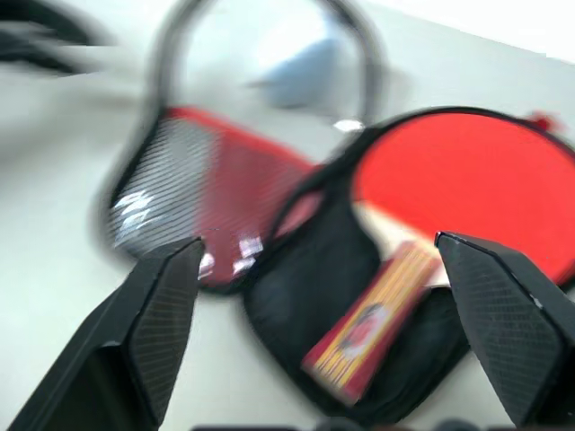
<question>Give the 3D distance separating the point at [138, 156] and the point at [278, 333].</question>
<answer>17.9 centimeters.</answer>
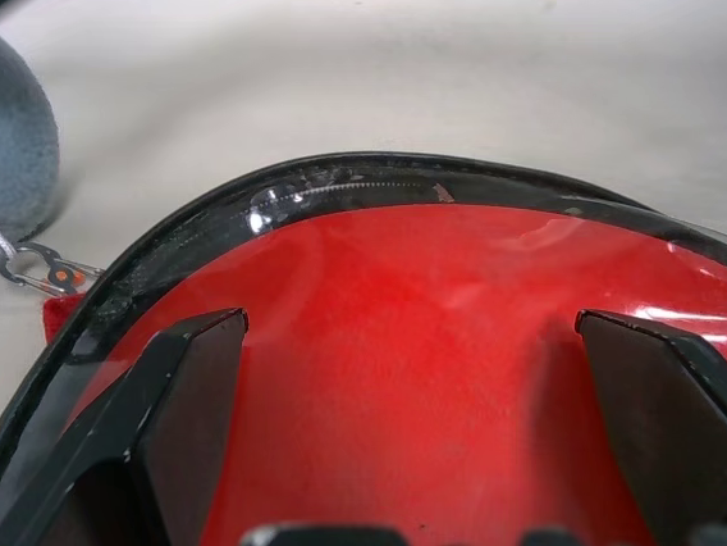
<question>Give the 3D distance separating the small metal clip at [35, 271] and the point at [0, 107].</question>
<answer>4.5 centimeters.</answer>
